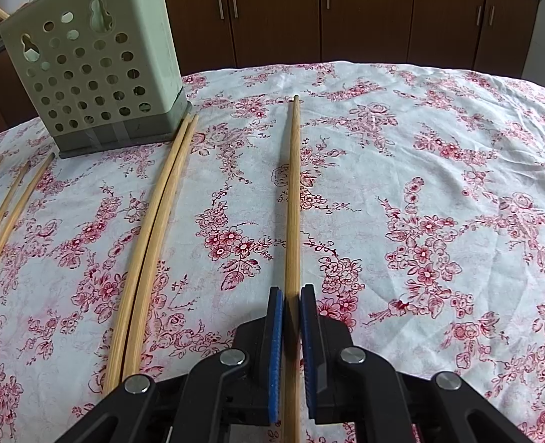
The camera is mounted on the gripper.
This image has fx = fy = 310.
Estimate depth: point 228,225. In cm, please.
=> 16.3 cm.
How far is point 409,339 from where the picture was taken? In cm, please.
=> 11.2 cm.
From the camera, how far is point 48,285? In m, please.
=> 0.145 m.
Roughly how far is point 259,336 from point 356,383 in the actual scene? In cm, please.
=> 3.4 cm.
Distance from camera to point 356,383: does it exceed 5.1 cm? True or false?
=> True.
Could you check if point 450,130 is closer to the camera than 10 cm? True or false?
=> False.
